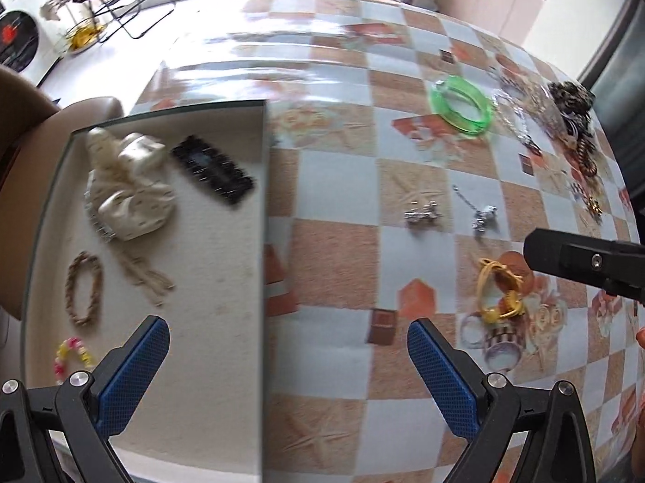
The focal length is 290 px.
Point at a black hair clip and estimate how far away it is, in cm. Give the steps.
Position in the image: (212, 167)
Edges: (201, 181), (224, 154)
Span in the image = √((224 − 201)² + (181 − 154)²) = 35 px
Physical span ≈ 2.8 cm
Distance = focal length × physical span / span in the image = 290 × 2.8 / 35 = 23.2 cm
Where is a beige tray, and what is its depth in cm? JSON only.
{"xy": [192, 437], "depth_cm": 15.9}
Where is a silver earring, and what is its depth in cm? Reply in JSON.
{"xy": [485, 215], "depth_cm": 20.7}
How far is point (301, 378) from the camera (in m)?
0.176
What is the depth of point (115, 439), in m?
0.154
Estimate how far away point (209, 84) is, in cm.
27.3
